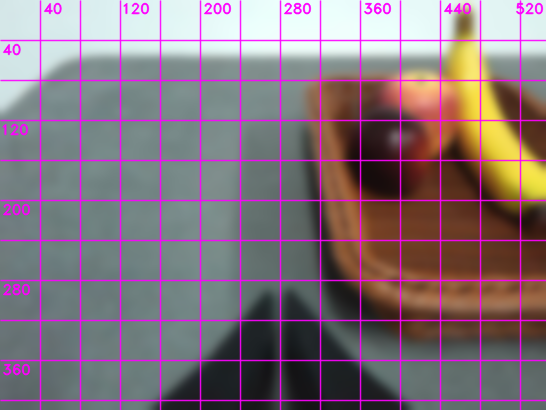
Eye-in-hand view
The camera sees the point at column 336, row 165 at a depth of 30 centimetres.
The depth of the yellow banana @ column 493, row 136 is 36 centimetres.
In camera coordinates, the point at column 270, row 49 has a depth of 69 centimetres.
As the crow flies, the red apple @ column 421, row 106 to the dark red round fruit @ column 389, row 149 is 6 centimetres.
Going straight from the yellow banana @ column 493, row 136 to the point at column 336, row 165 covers 14 centimetres.
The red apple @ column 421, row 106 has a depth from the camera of 36 centimetres.
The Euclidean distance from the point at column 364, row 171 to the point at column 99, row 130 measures 28 centimetres.
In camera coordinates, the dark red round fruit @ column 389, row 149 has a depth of 33 centimetres.
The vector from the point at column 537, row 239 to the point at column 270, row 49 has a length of 49 centimetres.
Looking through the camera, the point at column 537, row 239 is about 32 centimetres away.
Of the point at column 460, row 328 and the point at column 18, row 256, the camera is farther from the point at column 18, row 256.
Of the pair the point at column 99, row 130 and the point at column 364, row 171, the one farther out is the point at column 99, row 130.
